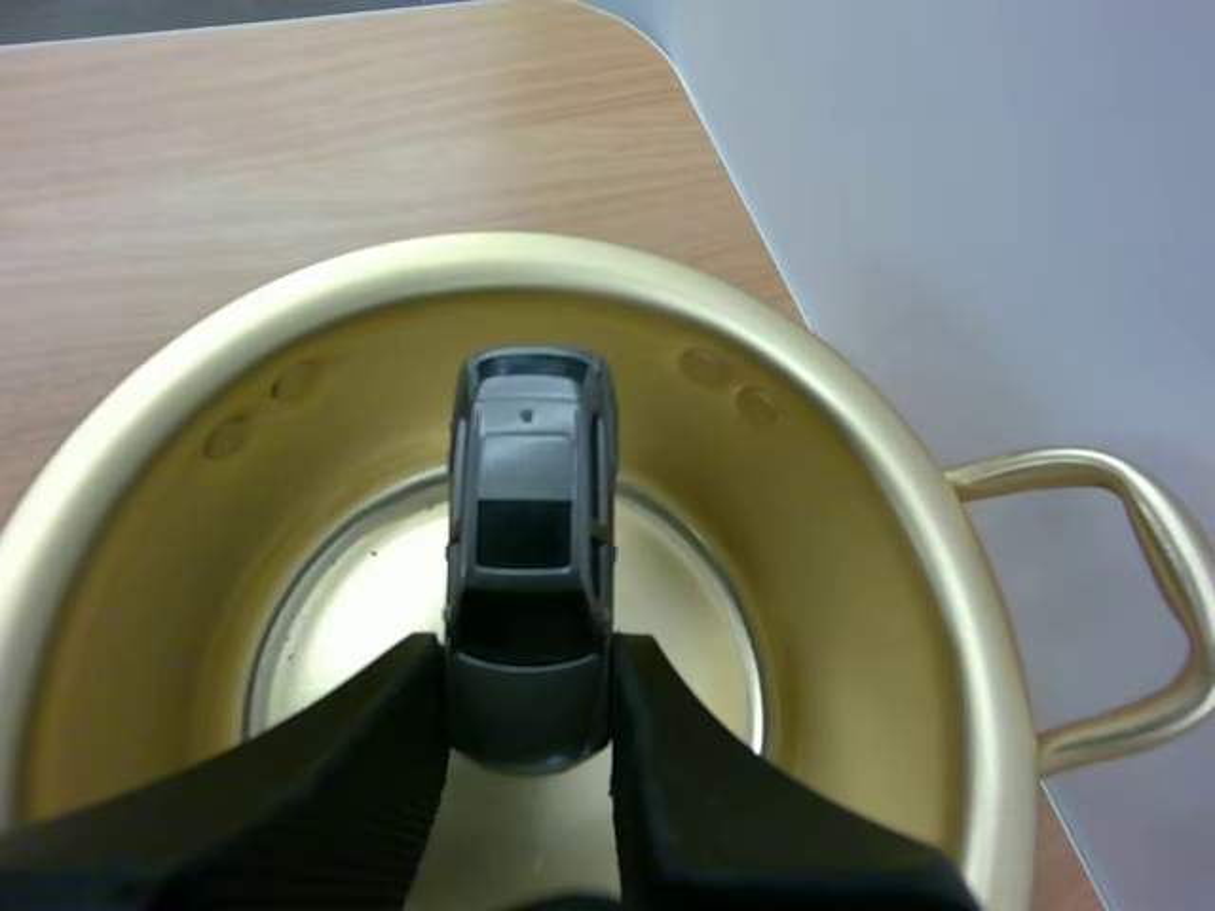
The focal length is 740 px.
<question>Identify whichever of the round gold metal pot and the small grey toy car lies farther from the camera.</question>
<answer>The round gold metal pot</answer>
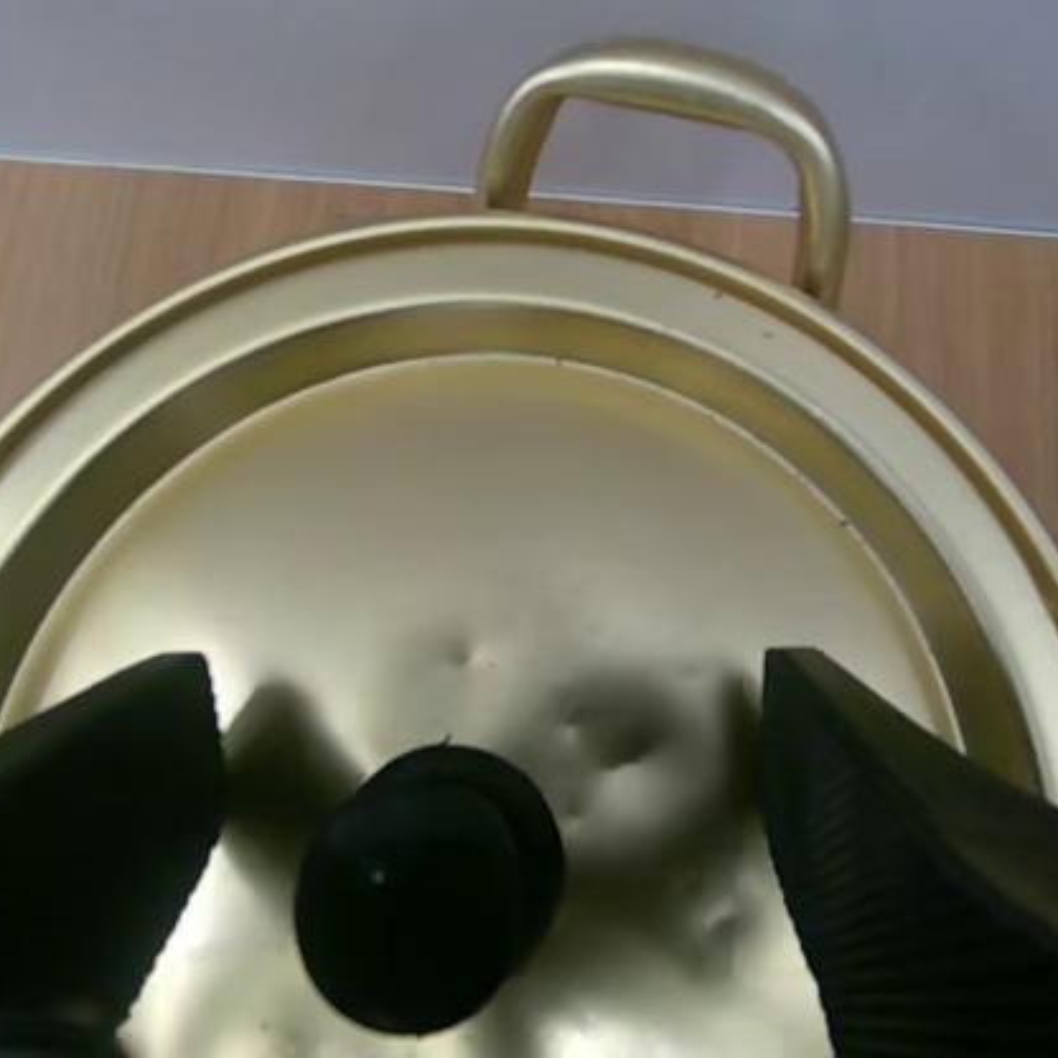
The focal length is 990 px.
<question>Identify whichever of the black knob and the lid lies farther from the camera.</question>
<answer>The lid</answer>
